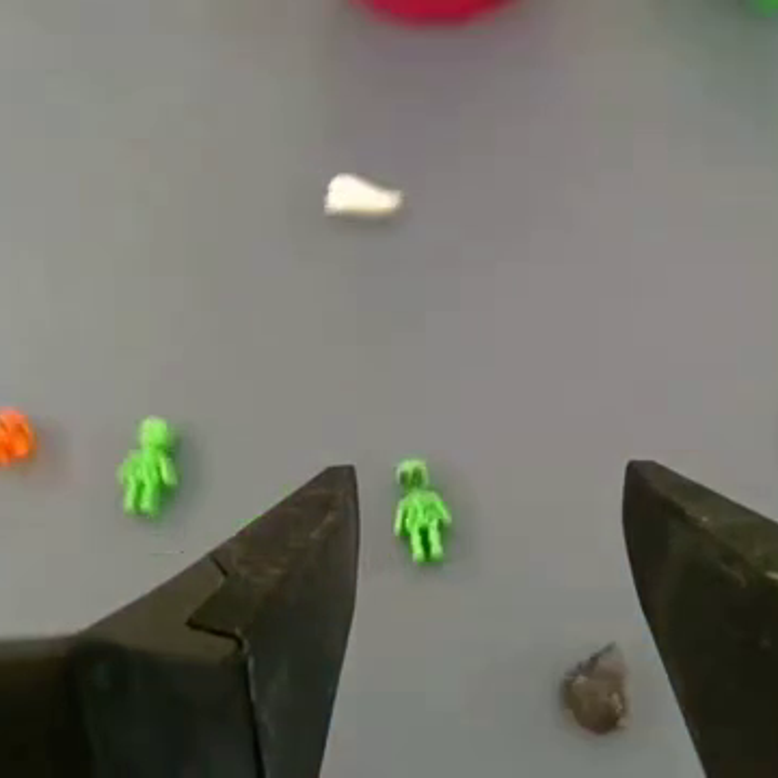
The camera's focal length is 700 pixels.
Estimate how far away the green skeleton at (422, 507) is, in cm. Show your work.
Actual size ≈ 3.4 cm
Opposite edges: (421, 563), (424, 463)
Size in pixels = sqrt((424 - 421)^2 + (563 - 463)^2) = 100 px
Distance from the camera = focal length * actual size / size in pixels = 700 * 3.4 / 100 = 23.8 cm
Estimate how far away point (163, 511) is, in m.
0.26
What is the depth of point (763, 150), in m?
0.31
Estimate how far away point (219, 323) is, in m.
0.29
